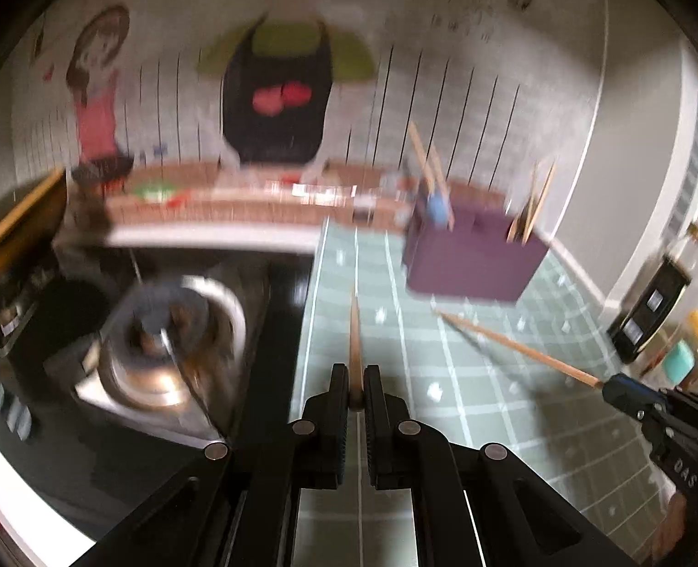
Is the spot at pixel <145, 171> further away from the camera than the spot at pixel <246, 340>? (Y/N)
Y
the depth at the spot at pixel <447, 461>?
About 5.9 centimeters from the camera.
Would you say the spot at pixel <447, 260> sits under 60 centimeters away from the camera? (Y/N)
Y
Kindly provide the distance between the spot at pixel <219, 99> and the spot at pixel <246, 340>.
It comes to 35.9 centimeters.
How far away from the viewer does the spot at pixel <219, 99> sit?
About 32.8 centimeters from the camera.
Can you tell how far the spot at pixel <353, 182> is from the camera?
Somewhere near 42.4 centimeters.
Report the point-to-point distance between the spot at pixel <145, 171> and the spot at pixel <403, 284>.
It comes to 49.1 centimeters.
